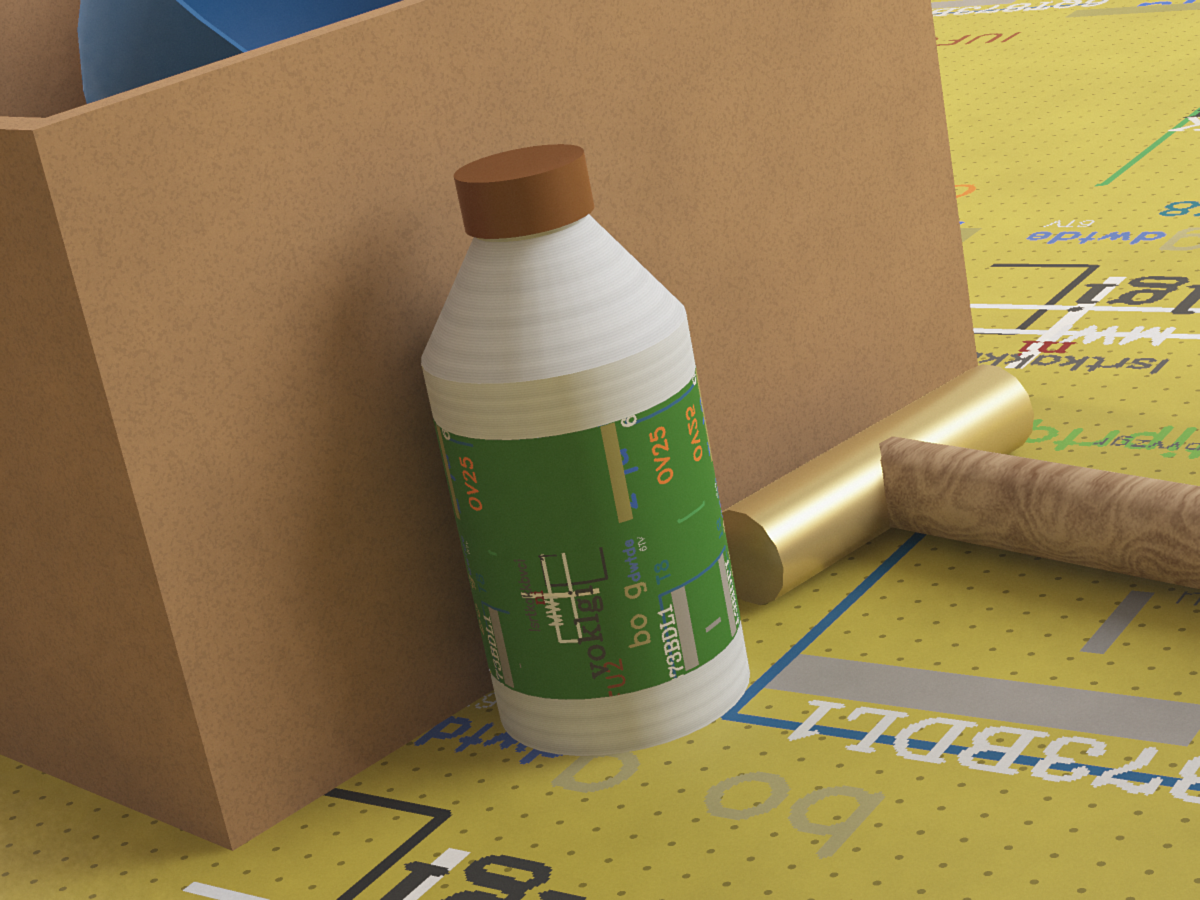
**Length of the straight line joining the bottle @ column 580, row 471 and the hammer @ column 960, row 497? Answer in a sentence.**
The hammer @ column 960, row 497 lies at a distance from the bottle @ column 580, row 471 of about 12.7cm.

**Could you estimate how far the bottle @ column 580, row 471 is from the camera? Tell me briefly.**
The depth of the bottle @ column 580, row 471 is 49.0cm.

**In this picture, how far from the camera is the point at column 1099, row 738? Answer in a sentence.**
Judging by eye, the point at column 1099, row 738 is 48.1cm from the camera.

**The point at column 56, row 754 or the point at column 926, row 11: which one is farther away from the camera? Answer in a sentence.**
Of the point at column 56, row 754 and the point at column 926, row 11, the one farther from the camera is the point at column 926, row 11.

